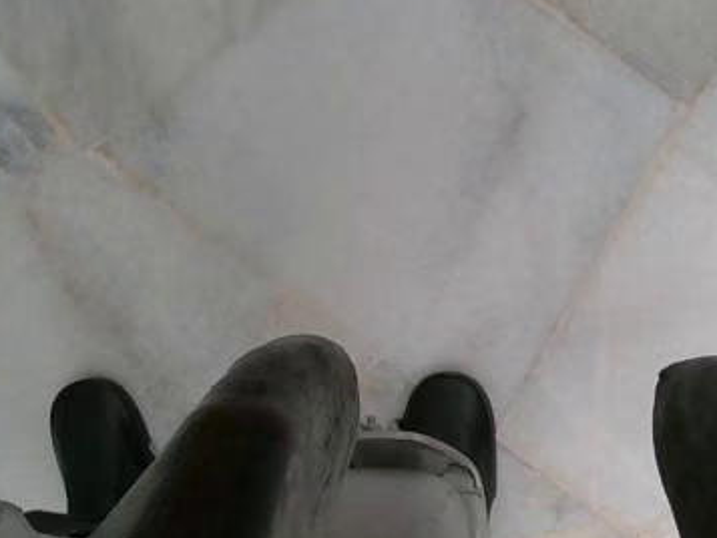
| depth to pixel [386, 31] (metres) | 0.630 |
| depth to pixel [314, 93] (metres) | 0.637 |
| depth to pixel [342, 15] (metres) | 0.636 |
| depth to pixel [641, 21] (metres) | 0.602 |
